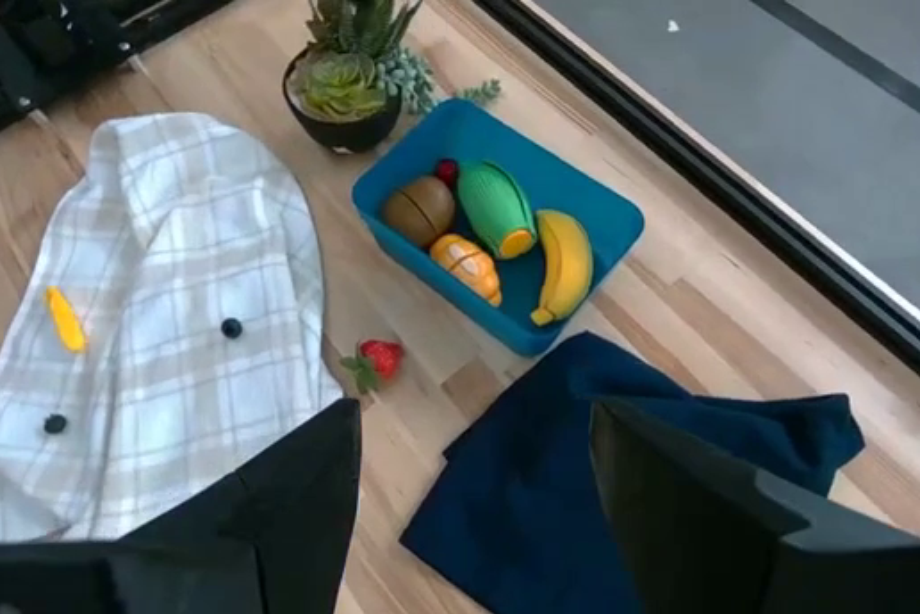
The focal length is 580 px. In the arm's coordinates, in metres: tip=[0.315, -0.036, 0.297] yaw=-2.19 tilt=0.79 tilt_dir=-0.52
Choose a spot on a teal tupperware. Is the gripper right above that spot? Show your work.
Teal tupperware: at (521, 154)
Going straight down, the gripper lands at: (491, 539)
Error right in the picture ≈ 0.034 m
Error up in the picture ≈ 0.276 m
Picture right, in the arm's axes = (cos(yaw), sin(yaw)) = (cos(-2.19), sin(-2.19)) = (-0.580, -0.814)
Picture up, in the arm's axes = (-sin(yaw), cos(yaw)) = (0.814, -0.580)
Move = error right × picture right + error up × picture up = 0.034 × (-0.580, -0.814) + 0.276 × (0.814, -0.580) = (0.205, -0.188) m
Target = tip + move = (0.315, -0.036) + (0.205, -0.188) = (0.520, -0.224) m
Length of the move = √(0.205² + (-0.188)²) = 0.278 m
Lined up (within 0.02 m)? 0.278 ≥ 0.02, so no
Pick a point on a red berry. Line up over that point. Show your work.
Red berry: at (377, 359)
Going straight down, the gripper lands at: (491, 539)
Error right in the picture ≈ -0.076 m
Error up in the picture ≈ 0.119 m
Picture right, in the arm's axes = (cos(yaw), sin(yaw)) = (cos(-2.19), sin(-2.19)) = (-0.580, -0.814)
Picture up, in the arm's axes = (-sin(yaw), cos(yaw)) = (0.814, -0.580)
Move = error right × picture right + error up × picture up = -0.076 × (-0.580, -0.814) + 0.119 × (0.814, -0.580) = (0.141, -0.007) m
Target = tip + move = (0.315, -0.036) + (0.141, -0.007) = (0.456, -0.043) m
Length of the move = √(0.141² + (-0.007)²) = 0.141 m
Lined up before moving (within 0.02 m)? 0.141 ≥ 0.02, so no
